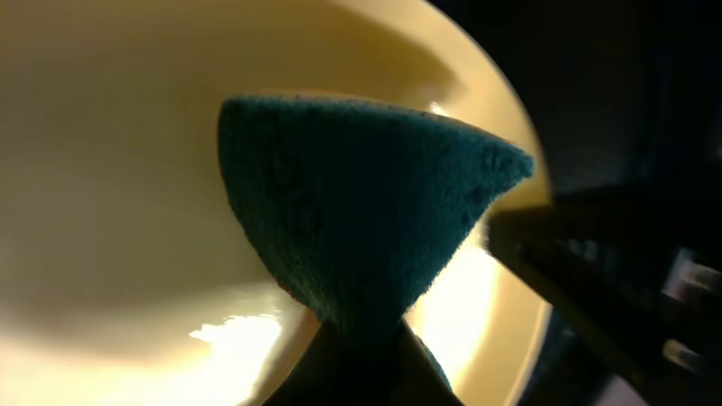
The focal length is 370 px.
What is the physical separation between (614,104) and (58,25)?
0.186 m

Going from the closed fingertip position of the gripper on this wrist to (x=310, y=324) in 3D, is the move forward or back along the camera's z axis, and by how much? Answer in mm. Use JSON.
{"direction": "forward", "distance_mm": 21}

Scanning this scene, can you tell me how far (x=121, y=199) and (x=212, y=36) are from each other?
0.047 metres

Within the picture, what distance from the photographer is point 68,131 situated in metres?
0.084

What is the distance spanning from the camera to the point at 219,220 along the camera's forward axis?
0.102 meters

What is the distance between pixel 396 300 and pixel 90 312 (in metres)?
0.083

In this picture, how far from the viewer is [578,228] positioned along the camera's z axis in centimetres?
9.8

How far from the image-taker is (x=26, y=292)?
0.294 feet

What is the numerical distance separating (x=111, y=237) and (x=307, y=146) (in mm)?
60

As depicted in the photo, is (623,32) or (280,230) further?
(623,32)

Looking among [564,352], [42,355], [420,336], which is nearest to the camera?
[42,355]

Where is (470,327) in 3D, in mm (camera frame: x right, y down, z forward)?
(43, 50, 147)

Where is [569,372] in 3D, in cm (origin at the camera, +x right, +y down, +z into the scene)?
(10.4, 8.6, 18.4)

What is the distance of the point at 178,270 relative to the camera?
0.333 ft

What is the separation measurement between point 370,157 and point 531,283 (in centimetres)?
7.6

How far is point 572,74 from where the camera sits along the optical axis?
139 millimetres

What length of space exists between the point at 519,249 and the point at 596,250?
0.84 inches

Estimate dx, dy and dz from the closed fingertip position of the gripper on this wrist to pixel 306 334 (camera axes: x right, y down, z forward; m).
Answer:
(-0.018, 0.008, 0.022)

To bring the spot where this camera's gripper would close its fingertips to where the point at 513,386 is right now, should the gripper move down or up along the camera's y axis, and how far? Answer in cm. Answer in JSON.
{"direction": "down", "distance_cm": 4.6}

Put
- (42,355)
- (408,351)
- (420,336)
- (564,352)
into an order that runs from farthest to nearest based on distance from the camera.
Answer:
1. (564,352)
2. (420,336)
3. (42,355)
4. (408,351)

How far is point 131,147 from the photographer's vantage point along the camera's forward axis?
0.090m

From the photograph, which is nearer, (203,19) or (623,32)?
(203,19)

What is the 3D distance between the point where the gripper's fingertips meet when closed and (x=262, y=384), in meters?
0.046

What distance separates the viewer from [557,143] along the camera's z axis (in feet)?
0.476

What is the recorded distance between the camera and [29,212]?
85mm

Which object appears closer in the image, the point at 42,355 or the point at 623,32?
the point at 42,355

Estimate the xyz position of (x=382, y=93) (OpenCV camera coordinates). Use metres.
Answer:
(0.006, -0.034, 0.112)
